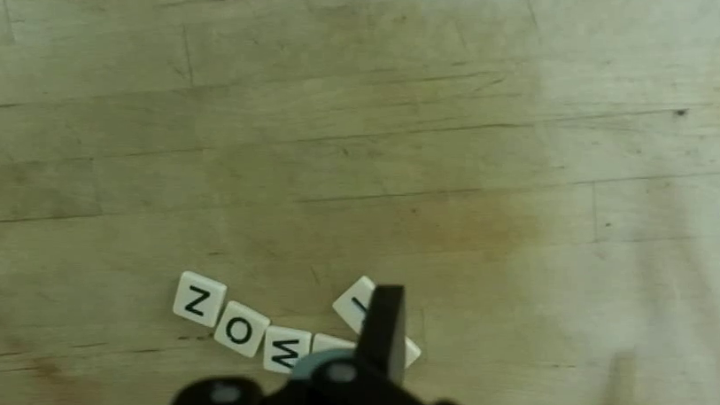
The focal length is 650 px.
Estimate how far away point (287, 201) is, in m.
0.255
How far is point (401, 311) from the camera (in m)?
0.144
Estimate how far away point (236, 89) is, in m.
0.248
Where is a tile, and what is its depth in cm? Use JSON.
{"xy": [199, 295], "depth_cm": 26.5}
